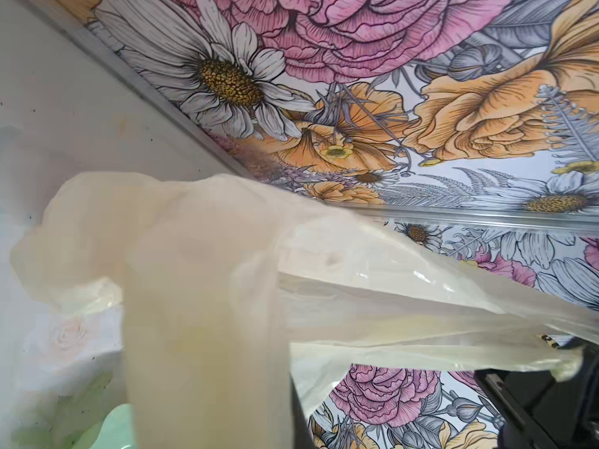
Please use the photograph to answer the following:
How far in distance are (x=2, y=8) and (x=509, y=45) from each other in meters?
0.523

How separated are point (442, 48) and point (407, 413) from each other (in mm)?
785

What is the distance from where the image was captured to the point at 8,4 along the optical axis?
0.232 meters

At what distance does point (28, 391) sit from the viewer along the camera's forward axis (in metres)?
0.282

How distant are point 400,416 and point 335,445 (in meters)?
0.194

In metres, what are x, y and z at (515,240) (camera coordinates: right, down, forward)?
(0.547, 0.036, 0.766)

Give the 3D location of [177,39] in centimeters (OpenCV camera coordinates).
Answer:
(-15.8, -22.2, 32.1)

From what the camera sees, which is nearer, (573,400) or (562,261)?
(573,400)

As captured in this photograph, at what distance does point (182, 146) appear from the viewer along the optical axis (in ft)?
1.556

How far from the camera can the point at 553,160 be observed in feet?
1.682

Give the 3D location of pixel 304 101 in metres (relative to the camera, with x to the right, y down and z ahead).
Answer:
(0.005, -0.180, 0.417)

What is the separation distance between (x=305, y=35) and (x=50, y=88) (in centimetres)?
30.0

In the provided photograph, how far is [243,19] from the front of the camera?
0.289 meters

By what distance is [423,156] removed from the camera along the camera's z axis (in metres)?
0.547

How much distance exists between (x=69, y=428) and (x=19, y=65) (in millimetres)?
416

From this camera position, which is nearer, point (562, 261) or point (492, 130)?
point (492, 130)

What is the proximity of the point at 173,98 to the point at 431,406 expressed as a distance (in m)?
0.894

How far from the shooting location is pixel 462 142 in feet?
1.594

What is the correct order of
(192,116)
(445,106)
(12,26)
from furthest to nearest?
(192,116)
(445,106)
(12,26)

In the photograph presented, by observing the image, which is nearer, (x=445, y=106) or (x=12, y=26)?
(x=12, y=26)

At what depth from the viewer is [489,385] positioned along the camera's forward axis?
25.1 centimetres

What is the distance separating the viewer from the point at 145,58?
0.359 meters

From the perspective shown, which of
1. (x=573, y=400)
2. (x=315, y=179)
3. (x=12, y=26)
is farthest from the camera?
(x=315, y=179)
